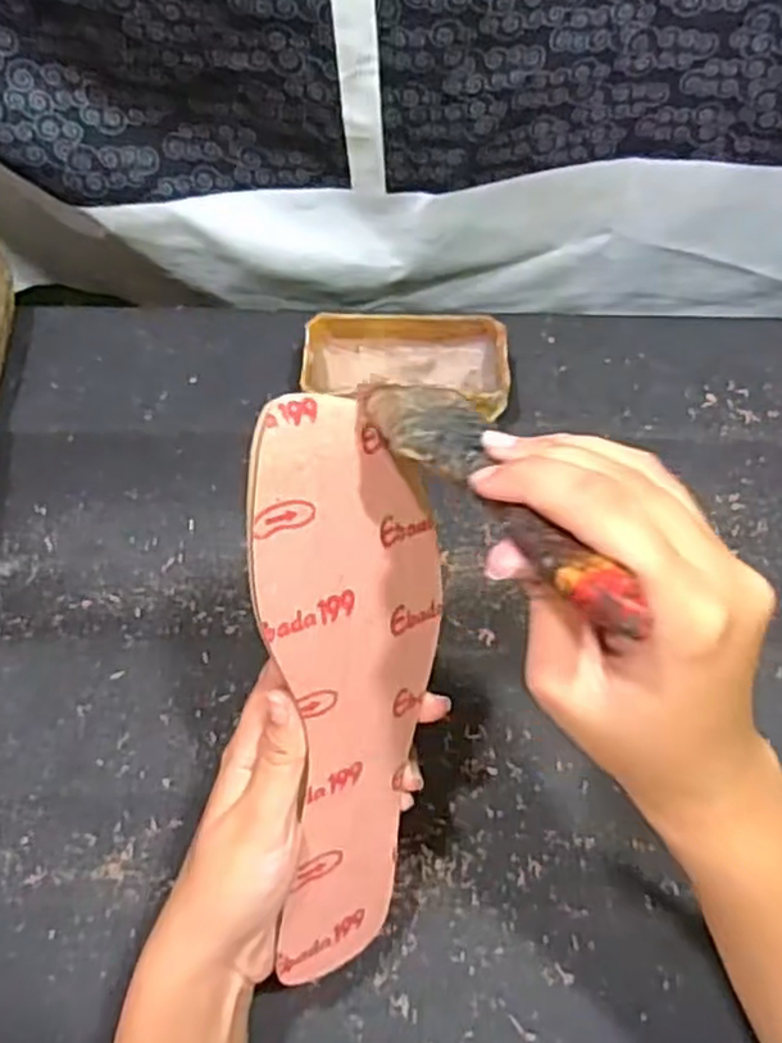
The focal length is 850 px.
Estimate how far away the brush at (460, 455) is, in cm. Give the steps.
Edges: (368, 386), (648, 628)
Physical size across the line of sight ≈ 11.6 cm
Apparent size = √((648 − 368)² + (628 − 386)²) = 370 px
Distance = focal length × physical size / apparent size = 850 × 11.6 / 370 = 26.6 cm
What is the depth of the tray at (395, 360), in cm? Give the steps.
Edges: (303, 338), (511, 373)
Physical size across the line of sight ≈ 13.5 cm
Apparent size = √((511 − 303)² + (373 − 338)²) = 211 px
Distance = focal length × physical size / apparent size = 850 × 13.5 / 211 = 54.4 cm
